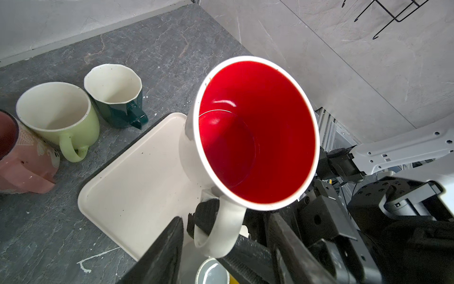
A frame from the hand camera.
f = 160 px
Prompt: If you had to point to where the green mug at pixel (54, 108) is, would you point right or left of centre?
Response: left

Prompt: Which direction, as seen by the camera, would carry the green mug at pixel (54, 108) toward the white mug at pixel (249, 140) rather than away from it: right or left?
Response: right

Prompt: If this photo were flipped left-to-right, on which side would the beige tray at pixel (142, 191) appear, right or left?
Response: right

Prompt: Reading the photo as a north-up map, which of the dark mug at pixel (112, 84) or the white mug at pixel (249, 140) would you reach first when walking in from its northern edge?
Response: the dark mug

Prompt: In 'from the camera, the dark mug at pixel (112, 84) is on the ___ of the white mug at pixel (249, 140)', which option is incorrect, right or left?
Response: right

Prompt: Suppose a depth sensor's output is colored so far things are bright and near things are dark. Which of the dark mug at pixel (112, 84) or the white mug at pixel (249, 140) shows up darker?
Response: the white mug

